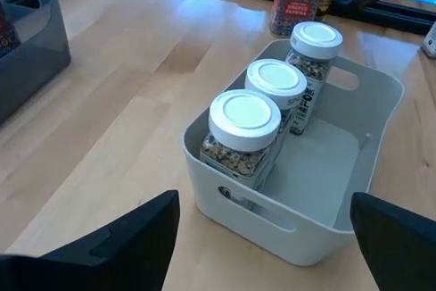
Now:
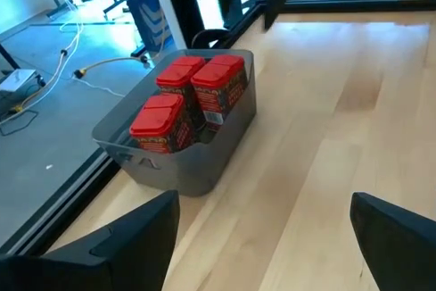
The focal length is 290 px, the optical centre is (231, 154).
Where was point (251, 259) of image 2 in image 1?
[16, 211]
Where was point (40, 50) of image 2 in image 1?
out of view
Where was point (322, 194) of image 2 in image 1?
[116, 147]
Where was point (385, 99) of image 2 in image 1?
[205, 66]
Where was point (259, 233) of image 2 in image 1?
[35, 184]
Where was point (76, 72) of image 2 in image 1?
out of view
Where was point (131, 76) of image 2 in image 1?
out of view
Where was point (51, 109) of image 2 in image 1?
out of view
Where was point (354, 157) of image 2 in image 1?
[159, 114]
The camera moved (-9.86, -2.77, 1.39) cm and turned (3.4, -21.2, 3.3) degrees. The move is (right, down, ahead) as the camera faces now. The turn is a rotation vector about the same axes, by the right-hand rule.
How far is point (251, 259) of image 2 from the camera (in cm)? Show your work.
Match in image 1: (16, 211)
Lens distortion: small
Corrected for the turn = (16, 211) rotated by (-3.4, 21.2, -3.3) degrees = (153, 226)
Disparity in x = 153 − 251 = -98 px
Pixels from centre = 153 − 231 = -78 px
Depth = (focal length × move right − pixels from centre × move ahead) / disparity = (290 × (-9.86) − (-78) × 1.39) / (-98) = (-2859.4 − (-108.42)) / (-98) = -2750.98 / (-98) = 28.1 cm
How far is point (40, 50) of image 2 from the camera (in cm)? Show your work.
Match in image 1: out of view, so can't triangulate
Estimated depth ≈ 341.4 cm
